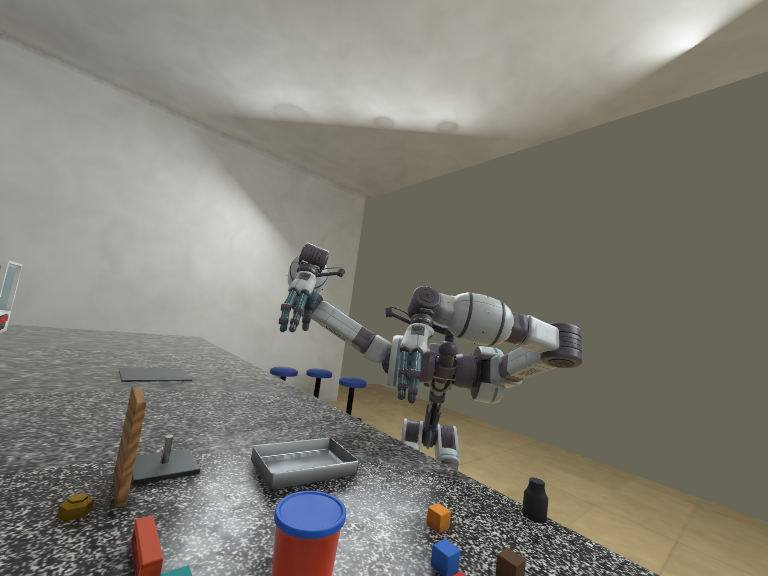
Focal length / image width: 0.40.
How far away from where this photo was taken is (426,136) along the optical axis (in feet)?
11.103

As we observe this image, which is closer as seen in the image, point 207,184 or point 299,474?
point 299,474

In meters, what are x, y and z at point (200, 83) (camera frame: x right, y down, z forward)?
(-1.681, -1.874, 3.023)

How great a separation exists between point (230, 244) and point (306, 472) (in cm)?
368.8

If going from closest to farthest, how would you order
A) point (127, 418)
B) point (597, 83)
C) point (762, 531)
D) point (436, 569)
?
point (436, 569) → point (127, 418) → point (597, 83) → point (762, 531)

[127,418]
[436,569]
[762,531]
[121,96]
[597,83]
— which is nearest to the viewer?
[436,569]

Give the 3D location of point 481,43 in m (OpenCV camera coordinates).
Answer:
(0.657, -1.647, 2.222)

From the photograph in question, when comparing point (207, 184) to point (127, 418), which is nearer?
point (127, 418)

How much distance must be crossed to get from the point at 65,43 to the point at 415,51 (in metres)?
2.918

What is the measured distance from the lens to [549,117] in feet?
9.374

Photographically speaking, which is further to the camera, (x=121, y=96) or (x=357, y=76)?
(x=121, y=96)

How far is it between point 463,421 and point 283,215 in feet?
12.408

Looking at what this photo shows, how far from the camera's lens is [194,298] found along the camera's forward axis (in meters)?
3.663

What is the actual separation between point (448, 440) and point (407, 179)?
11.686 ft

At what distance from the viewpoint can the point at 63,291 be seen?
2.980 m

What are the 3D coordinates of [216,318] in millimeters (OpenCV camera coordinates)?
(-1935, 352, 3812)

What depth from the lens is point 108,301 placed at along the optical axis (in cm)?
318.5

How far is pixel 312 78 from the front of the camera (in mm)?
2767

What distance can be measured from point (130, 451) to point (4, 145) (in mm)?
3760

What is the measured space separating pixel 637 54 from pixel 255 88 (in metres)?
2.954

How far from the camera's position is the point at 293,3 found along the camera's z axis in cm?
211.4

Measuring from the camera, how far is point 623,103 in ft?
8.484

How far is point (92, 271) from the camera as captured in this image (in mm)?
3107
